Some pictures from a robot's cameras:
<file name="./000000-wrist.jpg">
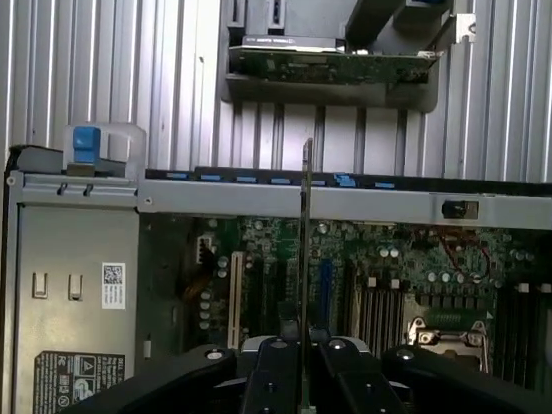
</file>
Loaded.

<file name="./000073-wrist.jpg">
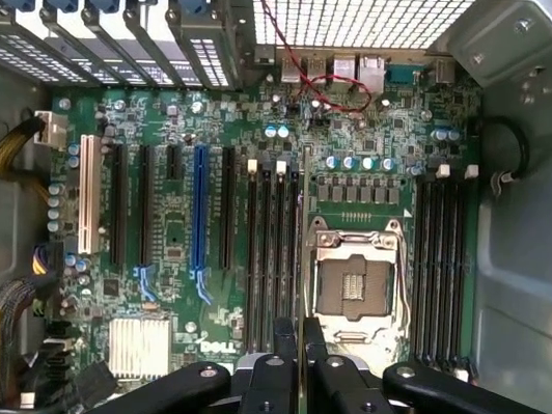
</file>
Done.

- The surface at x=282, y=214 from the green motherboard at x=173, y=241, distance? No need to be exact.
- The straight-line distance between the surface at x=282, y=214 and the green motherboard at x=173, y=241 is 9 cm.
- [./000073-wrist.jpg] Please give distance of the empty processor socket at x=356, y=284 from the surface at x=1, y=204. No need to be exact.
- A string stretched from the empty processor socket at x=356, y=284 to the surface at x=1, y=204 would measure 25 cm.
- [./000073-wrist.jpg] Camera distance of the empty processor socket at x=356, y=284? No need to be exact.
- From the lens, the empty processor socket at x=356, y=284 is about 30 cm away.
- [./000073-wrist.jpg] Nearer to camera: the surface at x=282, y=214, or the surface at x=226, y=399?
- Looking at the surface at x=282, y=214 and the surface at x=226, y=399, the camera sits closer to the surface at x=226, y=399.
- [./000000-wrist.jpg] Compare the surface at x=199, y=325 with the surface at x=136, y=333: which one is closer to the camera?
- Between the surface at x=199, y=325 and the surface at x=136, y=333, the one that comes first in depth is the surface at x=136, y=333.
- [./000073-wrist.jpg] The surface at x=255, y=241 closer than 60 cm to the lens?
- Yes
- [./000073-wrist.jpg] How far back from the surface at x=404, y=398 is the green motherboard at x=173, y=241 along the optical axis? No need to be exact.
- The offset in depth of the green motherboard at x=173, y=241 relative to the surface at x=404, y=398 is 21 cm.
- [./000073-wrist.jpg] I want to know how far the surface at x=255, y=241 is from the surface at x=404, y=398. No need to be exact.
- The real-world distance between the surface at x=255, y=241 and the surface at x=404, y=398 is approximately 21 cm.
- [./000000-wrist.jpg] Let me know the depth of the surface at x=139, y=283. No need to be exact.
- The camera's distance to the surface at x=139, y=283 comes out to 22 cm.
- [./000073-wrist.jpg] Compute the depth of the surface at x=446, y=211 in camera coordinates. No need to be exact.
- From the lens, the surface at x=446, y=211 is about 30 cm away.
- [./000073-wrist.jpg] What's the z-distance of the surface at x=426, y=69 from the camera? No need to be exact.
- The depth of the surface at x=426, y=69 is 30 cm.
